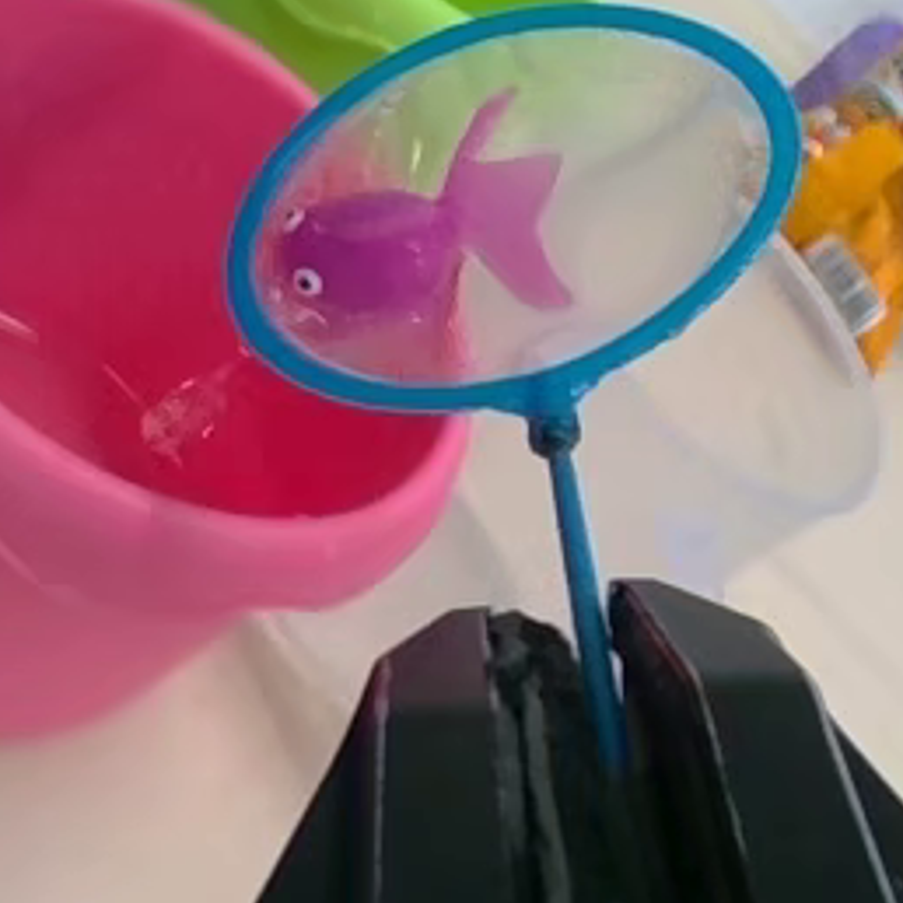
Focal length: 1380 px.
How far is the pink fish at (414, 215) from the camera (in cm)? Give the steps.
True size ≈ 3.8 cm
Edges: (277, 233), (548, 198)
Size in pixels = √((548 − 277)² + (233 − 198)²) = 273 px
Depth = focal length × true size / size in pixels = 1380 × 3.8 / 273 = 19.2 cm
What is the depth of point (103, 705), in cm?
24.1
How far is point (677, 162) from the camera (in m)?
0.179
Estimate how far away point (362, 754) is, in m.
0.072
